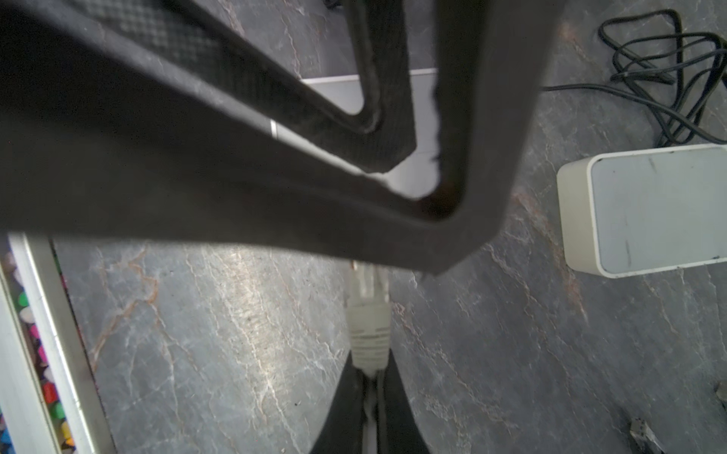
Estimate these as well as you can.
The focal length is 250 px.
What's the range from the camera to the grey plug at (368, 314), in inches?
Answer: 2.7 inches
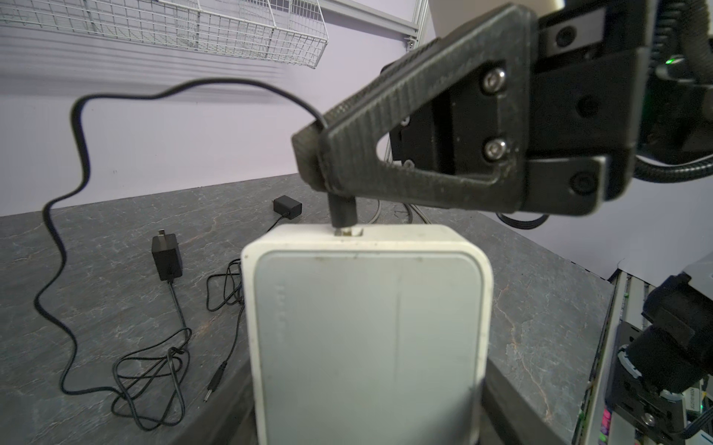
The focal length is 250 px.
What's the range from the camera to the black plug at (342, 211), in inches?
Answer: 2.9 inches
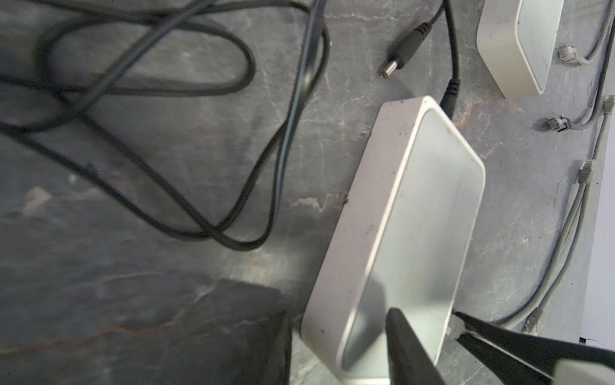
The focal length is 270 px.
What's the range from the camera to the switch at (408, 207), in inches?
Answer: 4.0 inches
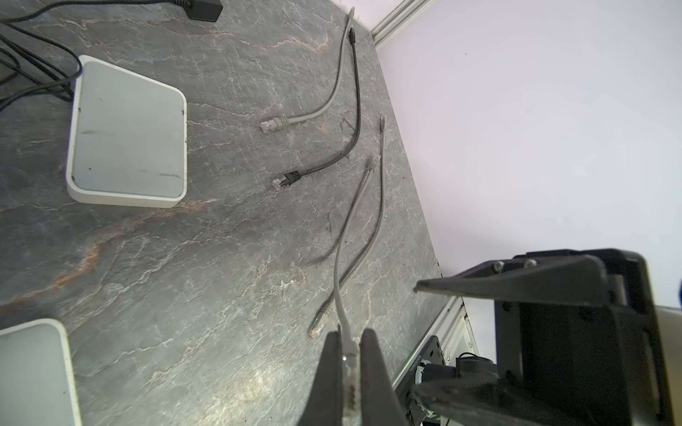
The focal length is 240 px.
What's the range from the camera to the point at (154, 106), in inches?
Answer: 8.2 inches
